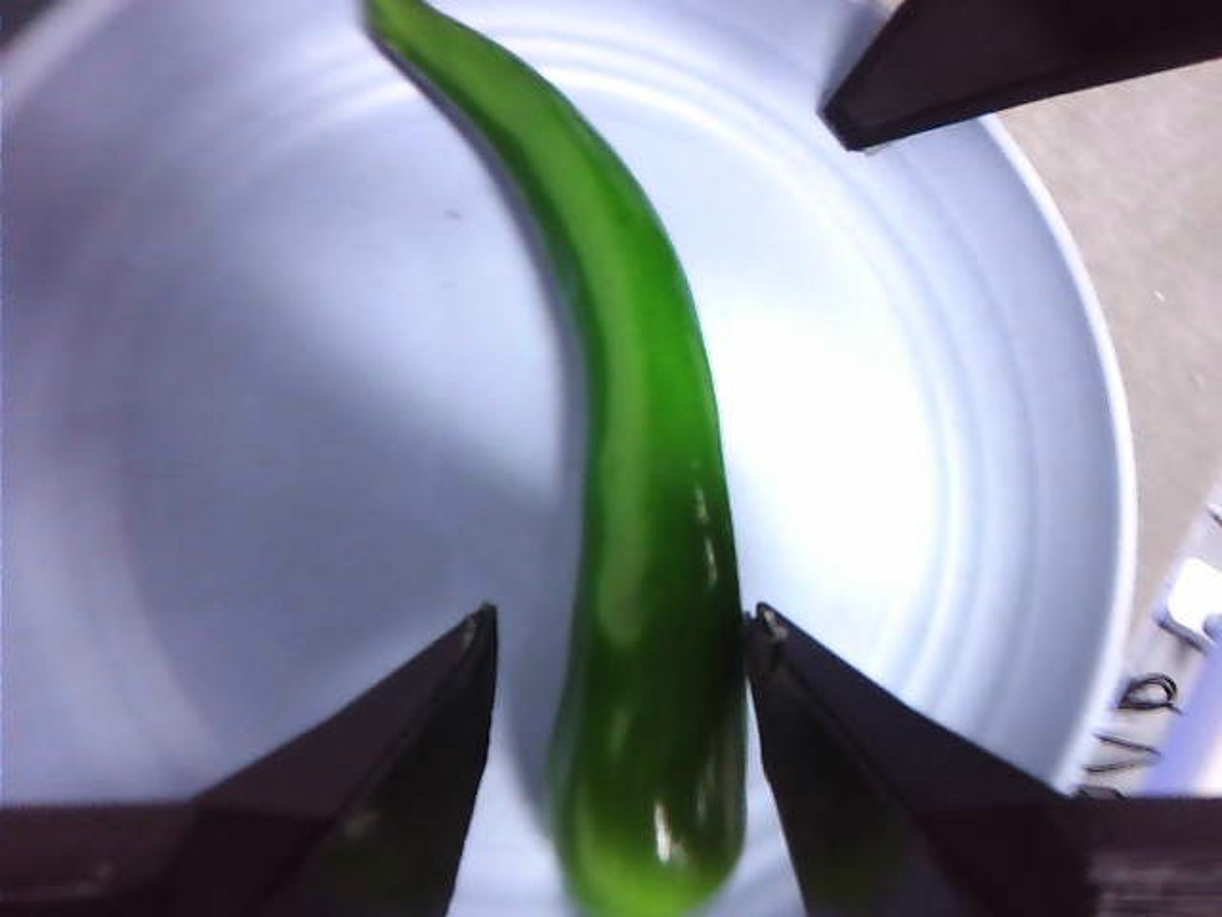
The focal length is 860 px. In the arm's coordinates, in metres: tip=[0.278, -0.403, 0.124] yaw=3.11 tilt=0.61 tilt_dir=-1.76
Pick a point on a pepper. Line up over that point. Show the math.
Pepper: at (640, 554)
Spot straight below the gripper: (611, 641)
Offset right in the image ≈ 0.006 m
Offset up in the image ≈ 0.015 m
Image right, in the arm's axes = (cos(yaw), sin(yaw)) = (cos(3.11), sin(3.11)) = (-1.000, 0.032)
Image up, in the arm's axes = (-sin(yaw), cos(yaw)) = (-0.032, -1.000)
Move = offset right × image right + offset up × image up = 0.006 × (-1.000, 0.032) + 0.015 × (-0.032, -1.000) = (-0.006, -0.015) m
New position = tip + move = (0.278, -0.403) + (-0.006, -0.015) = (0.272, -0.418) m
Length of the move = √((-0.006)² + (-0.015)²) = 0.016 m
Already lined up (within 0.02 m)? 0.016 < 0.02, so yes
